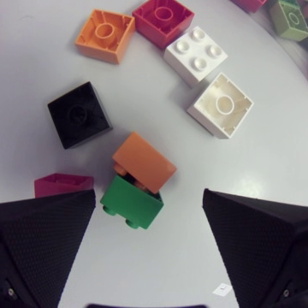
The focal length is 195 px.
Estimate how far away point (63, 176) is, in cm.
12.3
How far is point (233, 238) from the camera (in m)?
0.072
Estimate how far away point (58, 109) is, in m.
0.111
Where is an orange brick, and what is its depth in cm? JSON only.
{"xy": [145, 162], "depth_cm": 10.6}
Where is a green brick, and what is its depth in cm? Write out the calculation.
Location: (132, 203)
Opposite edges: (106, 190), (154, 218)
Apparent size = √((154 - 106)² + (218 - 190)²) = 56 px
Physical size ≈ 3.1 cm
Distance from the camera = focal length × physical size / apparent size = 195 × 3.1 / 56 = 10.8 cm
